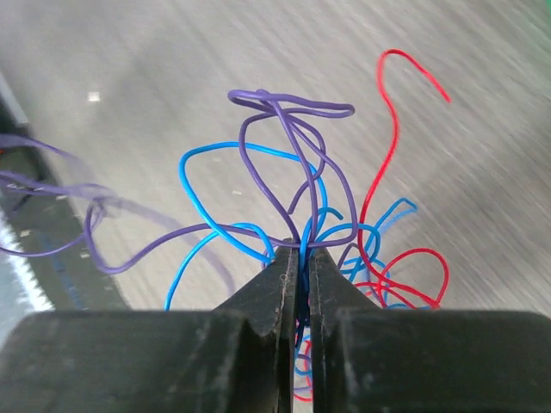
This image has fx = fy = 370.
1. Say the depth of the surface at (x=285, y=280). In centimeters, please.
10.1 centimeters
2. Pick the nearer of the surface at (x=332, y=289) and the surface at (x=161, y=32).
the surface at (x=332, y=289)
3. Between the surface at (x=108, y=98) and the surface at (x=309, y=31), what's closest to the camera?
the surface at (x=309, y=31)
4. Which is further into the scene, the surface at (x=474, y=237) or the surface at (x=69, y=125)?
the surface at (x=69, y=125)
